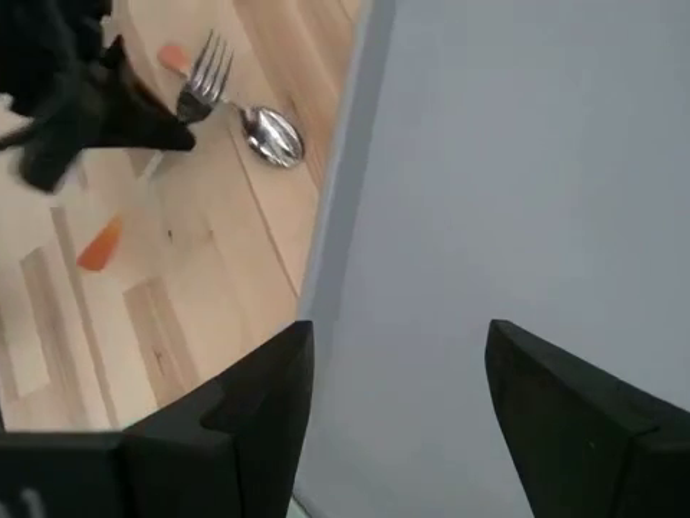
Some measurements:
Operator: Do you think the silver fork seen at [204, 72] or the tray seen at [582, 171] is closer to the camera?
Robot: The tray.
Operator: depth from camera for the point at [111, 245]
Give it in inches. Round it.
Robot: Approximately 15 inches.
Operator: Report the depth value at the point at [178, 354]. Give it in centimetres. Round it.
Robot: Approximately 35 centimetres.
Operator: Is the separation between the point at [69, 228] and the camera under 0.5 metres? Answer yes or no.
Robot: Yes.
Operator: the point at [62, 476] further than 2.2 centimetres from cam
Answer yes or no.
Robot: Yes.
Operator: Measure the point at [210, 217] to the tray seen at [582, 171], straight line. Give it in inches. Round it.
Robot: Approximately 10 inches.
